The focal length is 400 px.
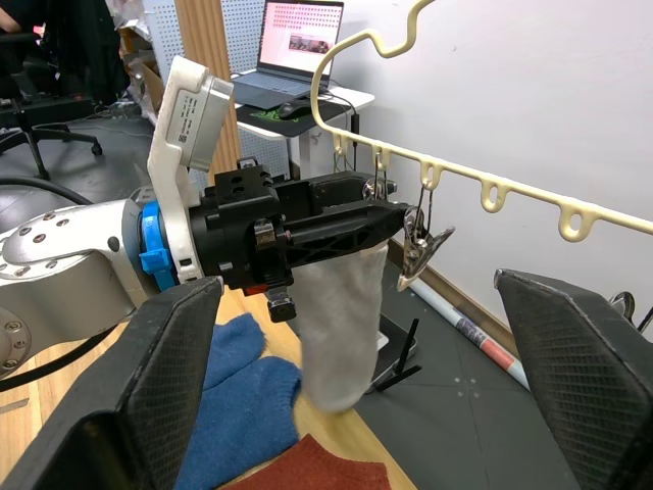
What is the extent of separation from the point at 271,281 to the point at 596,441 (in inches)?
5.65

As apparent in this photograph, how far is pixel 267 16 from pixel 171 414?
4.376 feet

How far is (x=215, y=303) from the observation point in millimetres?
101

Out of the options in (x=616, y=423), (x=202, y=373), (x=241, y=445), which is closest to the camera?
(x=616, y=423)

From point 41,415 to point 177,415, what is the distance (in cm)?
39.2

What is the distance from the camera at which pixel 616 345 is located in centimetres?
6.5

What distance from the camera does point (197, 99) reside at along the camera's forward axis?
160 mm

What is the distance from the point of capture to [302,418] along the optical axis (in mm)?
363

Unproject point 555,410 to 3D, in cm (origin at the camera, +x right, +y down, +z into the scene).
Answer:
(4.6, 3.4, 7.9)

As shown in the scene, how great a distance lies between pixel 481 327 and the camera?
1200 millimetres

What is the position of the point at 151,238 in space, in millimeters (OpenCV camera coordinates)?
(-81, -2, 184)

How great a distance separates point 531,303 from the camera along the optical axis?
9.1 centimetres

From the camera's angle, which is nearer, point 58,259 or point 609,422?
point 609,422

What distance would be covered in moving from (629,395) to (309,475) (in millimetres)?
310

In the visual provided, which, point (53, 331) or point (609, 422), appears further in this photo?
point (53, 331)

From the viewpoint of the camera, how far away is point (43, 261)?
17.3 cm

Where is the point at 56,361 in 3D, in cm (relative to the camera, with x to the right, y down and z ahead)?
(-14.1, 6.2, 20.5)

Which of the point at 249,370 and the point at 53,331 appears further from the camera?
the point at 249,370

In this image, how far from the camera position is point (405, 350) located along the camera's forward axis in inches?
39.83

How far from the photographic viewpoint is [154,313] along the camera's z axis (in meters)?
0.076

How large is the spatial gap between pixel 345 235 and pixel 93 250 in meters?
0.113

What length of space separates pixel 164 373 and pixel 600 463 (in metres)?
0.076

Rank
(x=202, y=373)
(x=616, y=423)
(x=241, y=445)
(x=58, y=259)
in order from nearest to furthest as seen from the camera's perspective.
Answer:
(x=616, y=423)
(x=202, y=373)
(x=58, y=259)
(x=241, y=445)
